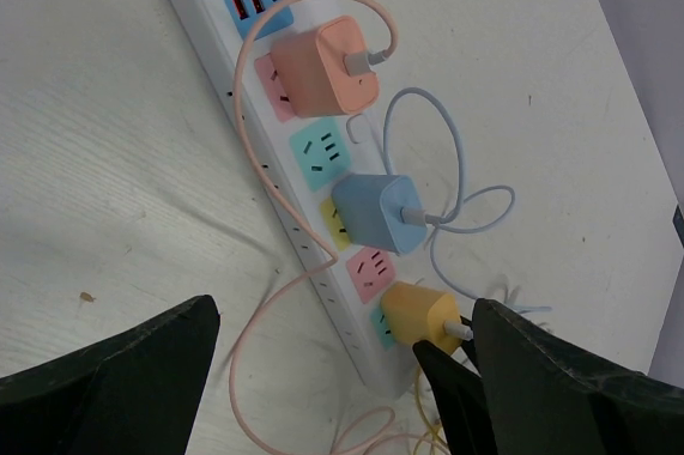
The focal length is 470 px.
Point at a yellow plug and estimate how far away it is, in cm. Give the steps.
Pixel: (415, 310)
Edge pixels: (416, 341), (428, 289)
Span in the image = √((428 - 416)² + (341 - 289)²) = 53 px
True span ≈ 3.6 cm
Distance from the camera = focal length × true span / span in the image = 470 × 3.6 / 53 = 31.9 cm
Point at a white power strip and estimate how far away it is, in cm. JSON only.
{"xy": [210, 5], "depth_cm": 22.8}
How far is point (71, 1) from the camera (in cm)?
20.7
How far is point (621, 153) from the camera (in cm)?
60.8
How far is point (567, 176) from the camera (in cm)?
52.1
